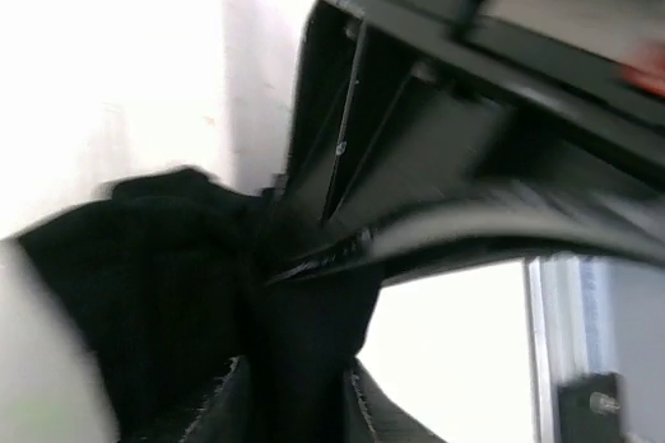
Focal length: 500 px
left or right for the black cloth at column 147, row 265
left
Quick check: fingertips to the black cloth at column 147, row 265, along the approach axis, how far?
1.5 cm
